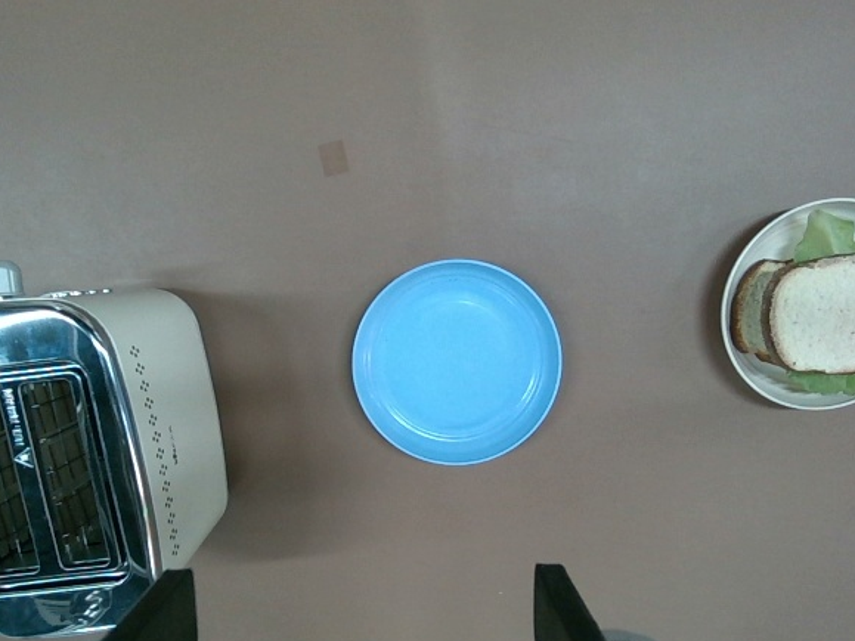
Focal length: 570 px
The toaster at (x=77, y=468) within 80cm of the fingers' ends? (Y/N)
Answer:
Y.
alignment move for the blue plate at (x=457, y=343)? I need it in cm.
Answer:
right 6.0 and up 4.4
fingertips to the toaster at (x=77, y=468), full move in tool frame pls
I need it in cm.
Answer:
left 23.5, down 4.2 and forward 25.8
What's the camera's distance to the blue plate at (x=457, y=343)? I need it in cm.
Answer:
55.5
